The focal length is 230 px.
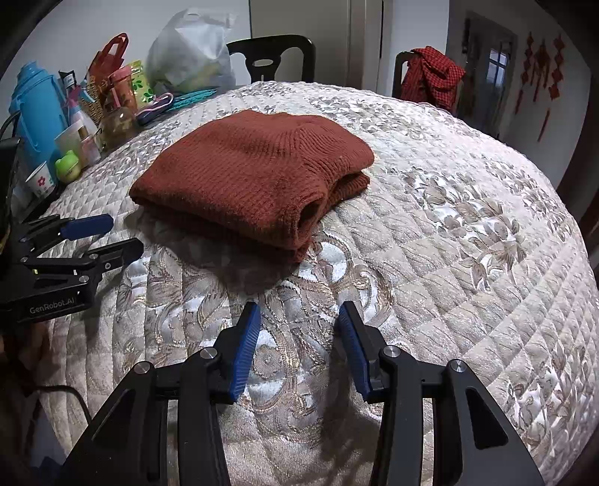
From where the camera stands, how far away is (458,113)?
0.774 m

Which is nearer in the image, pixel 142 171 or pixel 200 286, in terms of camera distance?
pixel 200 286

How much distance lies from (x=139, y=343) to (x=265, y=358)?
0.082m

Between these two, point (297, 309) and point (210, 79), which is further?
point (210, 79)

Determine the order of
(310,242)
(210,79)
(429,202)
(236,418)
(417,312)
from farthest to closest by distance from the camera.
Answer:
1. (210,79)
2. (429,202)
3. (310,242)
4. (417,312)
5. (236,418)

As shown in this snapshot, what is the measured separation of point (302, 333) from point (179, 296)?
8.1cm

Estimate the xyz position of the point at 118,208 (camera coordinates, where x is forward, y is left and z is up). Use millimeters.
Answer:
(197, 200, 47)

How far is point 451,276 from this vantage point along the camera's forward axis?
5.44 inches

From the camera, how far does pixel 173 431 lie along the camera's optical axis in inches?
3.09

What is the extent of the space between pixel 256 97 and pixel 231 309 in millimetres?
493

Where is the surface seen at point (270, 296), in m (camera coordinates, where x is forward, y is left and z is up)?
(0.134, 0.016, -0.027)

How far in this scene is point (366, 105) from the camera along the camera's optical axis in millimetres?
389

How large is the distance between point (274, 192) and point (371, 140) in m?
0.210

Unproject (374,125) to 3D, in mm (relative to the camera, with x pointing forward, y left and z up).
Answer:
(313, -122, 200)

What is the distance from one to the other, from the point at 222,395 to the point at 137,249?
5.53 inches

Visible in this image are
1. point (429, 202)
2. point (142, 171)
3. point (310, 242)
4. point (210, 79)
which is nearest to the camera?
point (310, 242)

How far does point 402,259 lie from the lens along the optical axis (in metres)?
0.148

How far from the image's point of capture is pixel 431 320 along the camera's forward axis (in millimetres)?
120

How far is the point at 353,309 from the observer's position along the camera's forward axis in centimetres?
11.0

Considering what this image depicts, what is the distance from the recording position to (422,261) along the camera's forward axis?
147 millimetres

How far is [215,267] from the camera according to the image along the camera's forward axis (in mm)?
147

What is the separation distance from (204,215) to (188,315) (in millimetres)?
63

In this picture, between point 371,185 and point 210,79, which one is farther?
point 210,79
